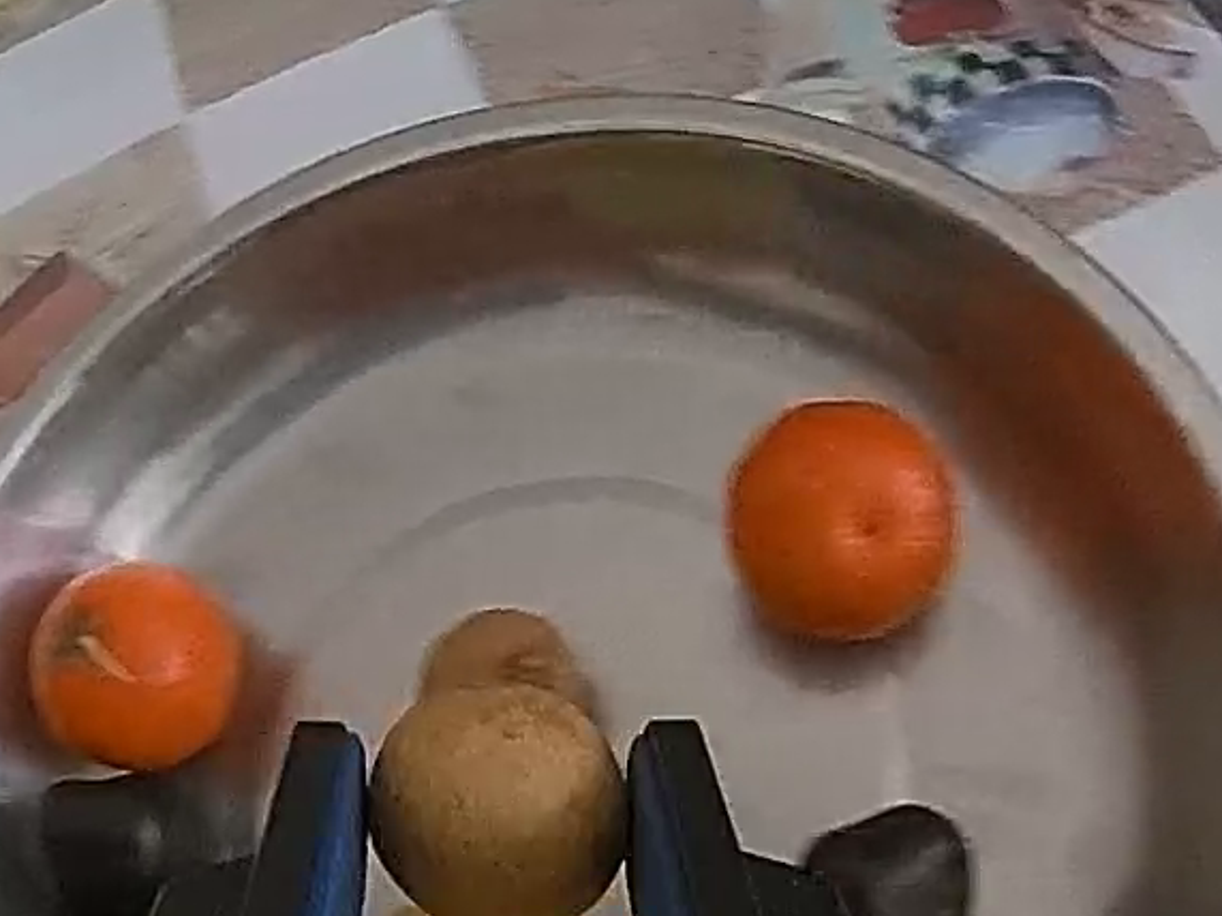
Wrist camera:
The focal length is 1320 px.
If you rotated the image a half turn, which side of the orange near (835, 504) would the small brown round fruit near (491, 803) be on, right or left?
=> right
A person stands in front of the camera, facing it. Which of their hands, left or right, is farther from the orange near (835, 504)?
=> right
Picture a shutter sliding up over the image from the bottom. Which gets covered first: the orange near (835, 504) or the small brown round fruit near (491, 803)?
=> the small brown round fruit
